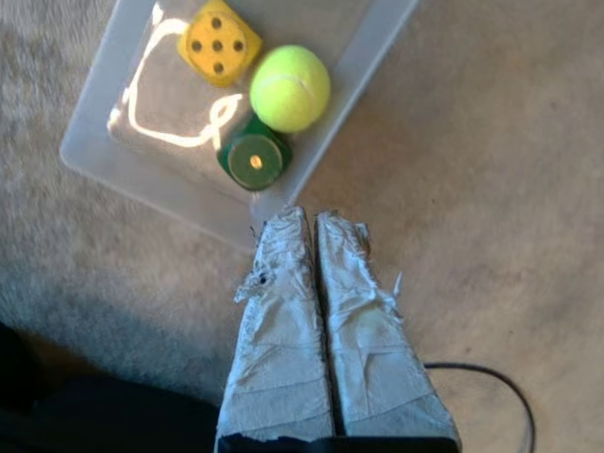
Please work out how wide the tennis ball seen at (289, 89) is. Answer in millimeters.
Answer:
64 millimeters
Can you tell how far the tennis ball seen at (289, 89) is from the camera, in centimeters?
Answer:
33.9 centimeters
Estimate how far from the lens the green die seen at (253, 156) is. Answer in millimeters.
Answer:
368 millimeters
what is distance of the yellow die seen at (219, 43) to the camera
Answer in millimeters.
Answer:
330 millimeters
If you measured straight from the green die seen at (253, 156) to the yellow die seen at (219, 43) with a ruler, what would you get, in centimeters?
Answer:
8.9 centimeters
